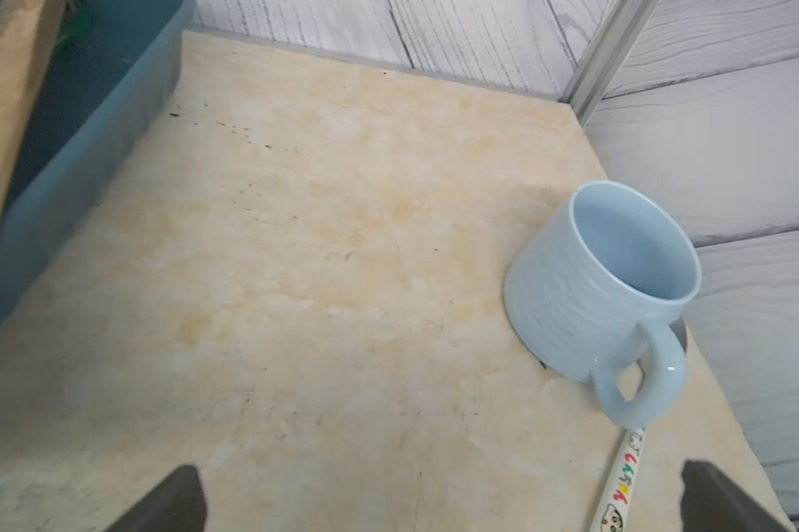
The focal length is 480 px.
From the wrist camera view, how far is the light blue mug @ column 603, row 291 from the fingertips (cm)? 19.1 centimeters
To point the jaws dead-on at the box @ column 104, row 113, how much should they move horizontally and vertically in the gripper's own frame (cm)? left: 17.0 centimeters; up: 1.7 centimeters
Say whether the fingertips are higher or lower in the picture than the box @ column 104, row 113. lower
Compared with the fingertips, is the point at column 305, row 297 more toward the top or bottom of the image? top
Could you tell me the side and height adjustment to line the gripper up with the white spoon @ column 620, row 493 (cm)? right: 9.3 centimeters; down: 16.6 centimeters
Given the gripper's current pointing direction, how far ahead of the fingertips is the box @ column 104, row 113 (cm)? 16.5 centimeters
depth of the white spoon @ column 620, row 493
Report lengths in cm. 26.5 centimeters
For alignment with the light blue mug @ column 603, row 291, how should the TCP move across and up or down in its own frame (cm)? right: 8.4 centimeters; down: 7.4 centimeters
